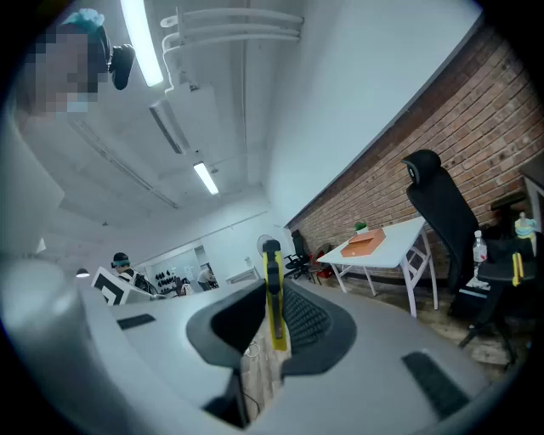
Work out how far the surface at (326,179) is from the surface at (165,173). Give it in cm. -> approximately 333.5cm
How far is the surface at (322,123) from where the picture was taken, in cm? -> approximately 116.0cm
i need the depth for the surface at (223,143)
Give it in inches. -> approximately 92.2in
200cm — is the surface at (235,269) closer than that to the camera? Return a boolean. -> false
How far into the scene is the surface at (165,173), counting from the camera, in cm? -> approximately 238.9cm
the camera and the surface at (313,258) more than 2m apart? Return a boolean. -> true
